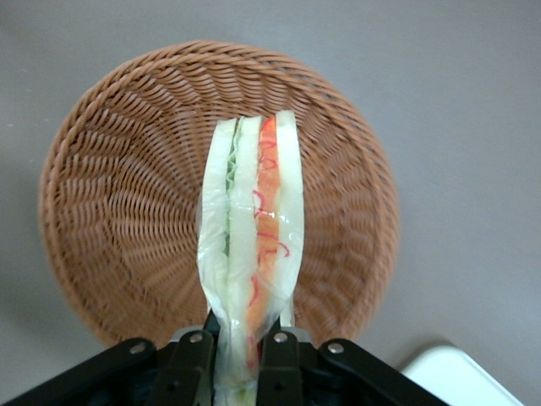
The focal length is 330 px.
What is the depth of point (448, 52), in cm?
28.5
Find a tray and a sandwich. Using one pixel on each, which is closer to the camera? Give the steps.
Tray: at (456, 377), depth ~ 34.7 cm
Sandwich: at (254, 245), depth ~ 13.8 cm
Comparison: 13.8 < 34.7
Closer to the camera: sandwich
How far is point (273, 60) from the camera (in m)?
0.235
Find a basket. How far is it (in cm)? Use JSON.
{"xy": [111, 212], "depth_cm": 31.0}
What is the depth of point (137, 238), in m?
0.312
